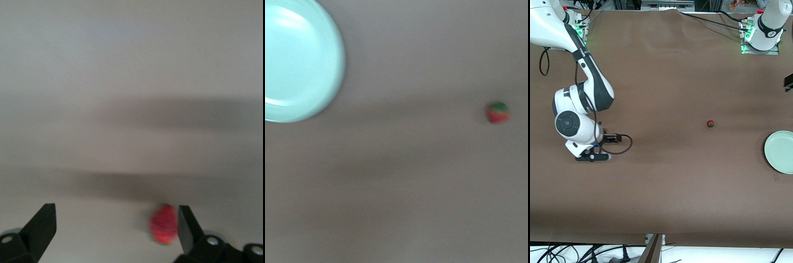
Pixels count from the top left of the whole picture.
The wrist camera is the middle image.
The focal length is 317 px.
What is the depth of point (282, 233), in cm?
59.1
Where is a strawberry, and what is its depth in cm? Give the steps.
Location: (497, 111)
Endpoints: (486, 115), (509, 109)
Apparent span = √((509 − 486)² + (115 − 109)²) = 24 px
Actual span ≈ 3.7 cm
Depth = focal length × actual span ÷ apparent span = 317 × 3.7 ÷ 24 = 48.9 cm
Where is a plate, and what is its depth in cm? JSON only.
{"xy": [271, 49], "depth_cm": 47.5}
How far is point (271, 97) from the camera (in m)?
0.498
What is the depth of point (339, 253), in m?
0.606
